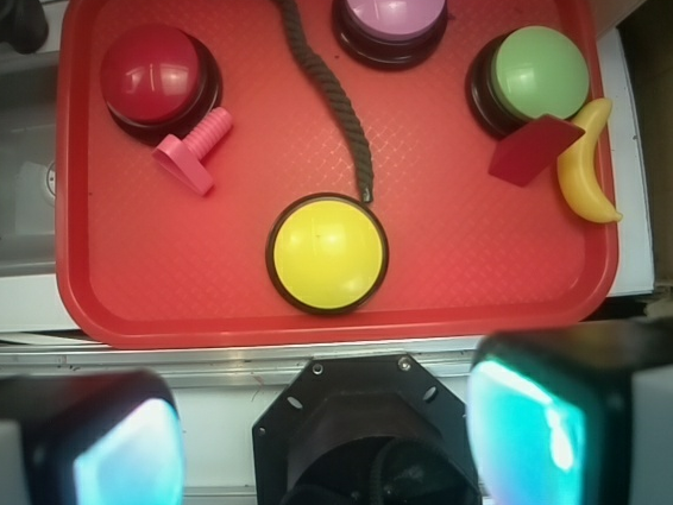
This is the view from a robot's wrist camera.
Prompt: the depth at the red wedge at (534, 151)?
Response: The red wedge at (534, 151) has a depth from the camera of 26.2 centimeters.

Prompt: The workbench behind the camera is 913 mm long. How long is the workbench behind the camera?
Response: The workbench behind the camera is 913 mm long.

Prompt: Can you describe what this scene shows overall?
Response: A red tray holds several round, dome-topped buttons in different colours, along with a dark rope, a pink toy bolt, a red block and a yellow banana. Parts of a robot gripper are visible along the bottom of the view, and a grey container sits at the left edge.

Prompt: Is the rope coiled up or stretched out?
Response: The rope is stretched out in a gentle curve.

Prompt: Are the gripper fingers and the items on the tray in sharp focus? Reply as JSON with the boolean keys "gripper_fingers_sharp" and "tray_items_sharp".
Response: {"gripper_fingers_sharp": false, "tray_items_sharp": true}

